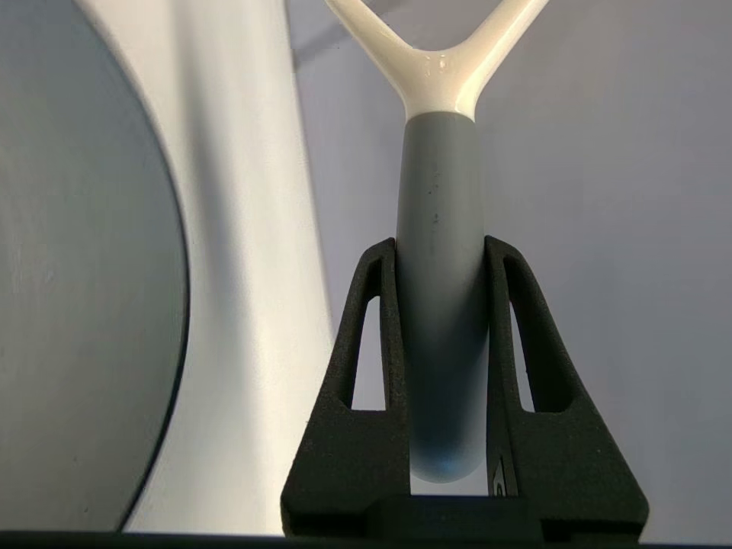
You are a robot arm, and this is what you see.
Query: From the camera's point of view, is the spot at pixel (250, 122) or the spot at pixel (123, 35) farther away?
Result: The spot at pixel (250, 122).
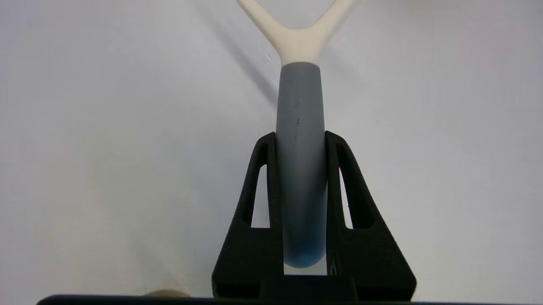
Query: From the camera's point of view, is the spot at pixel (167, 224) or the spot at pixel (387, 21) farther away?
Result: The spot at pixel (387, 21).
